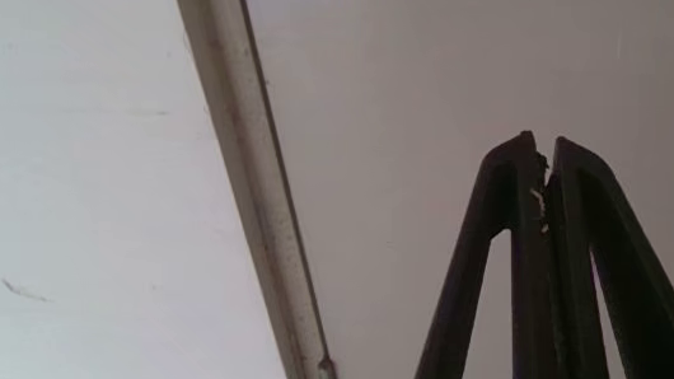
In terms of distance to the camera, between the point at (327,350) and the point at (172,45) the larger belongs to the point at (327,350).
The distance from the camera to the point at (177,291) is 77.0 cm.
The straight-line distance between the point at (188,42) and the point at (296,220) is 19.8 cm.
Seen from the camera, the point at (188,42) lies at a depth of 58.8 cm.
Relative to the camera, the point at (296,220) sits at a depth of 72.6 cm.
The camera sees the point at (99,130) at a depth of 65.8 cm.
